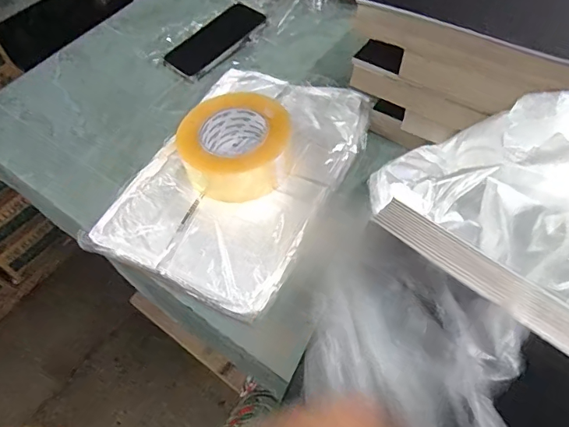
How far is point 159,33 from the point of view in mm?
760

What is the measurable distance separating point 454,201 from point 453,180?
21mm

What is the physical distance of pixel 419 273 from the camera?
0.865 feet

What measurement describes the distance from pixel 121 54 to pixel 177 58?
110 millimetres

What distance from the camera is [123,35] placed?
2.541 ft

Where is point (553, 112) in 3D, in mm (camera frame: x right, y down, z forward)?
(228, -86, 383)

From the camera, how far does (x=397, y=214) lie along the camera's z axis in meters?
0.29

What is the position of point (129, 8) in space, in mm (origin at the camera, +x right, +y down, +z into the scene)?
(-292, -386, 854)

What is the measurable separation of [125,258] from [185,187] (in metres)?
0.11

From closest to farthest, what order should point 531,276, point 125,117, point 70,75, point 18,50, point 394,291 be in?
1. point 394,291
2. point 531,276
3. point 125,117
4. point 70,75
5. point 18,50

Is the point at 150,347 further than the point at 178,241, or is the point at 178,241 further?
the point at 150,347

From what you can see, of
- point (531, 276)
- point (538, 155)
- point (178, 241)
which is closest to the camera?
point (538, 155)

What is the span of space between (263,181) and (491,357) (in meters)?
0.34

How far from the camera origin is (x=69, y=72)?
773mm

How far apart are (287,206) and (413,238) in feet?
0.82

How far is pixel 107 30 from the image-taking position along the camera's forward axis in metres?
0.81

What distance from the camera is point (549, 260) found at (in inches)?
14.58

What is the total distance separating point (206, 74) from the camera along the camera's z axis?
27.36 inches

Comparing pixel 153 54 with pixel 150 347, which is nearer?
pixel 153 54

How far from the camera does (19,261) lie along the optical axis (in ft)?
4.58

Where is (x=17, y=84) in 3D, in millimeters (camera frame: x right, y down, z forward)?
(-455, -220, 772)

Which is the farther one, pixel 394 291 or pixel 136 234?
pixel 136 234

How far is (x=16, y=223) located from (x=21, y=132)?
2.499ft
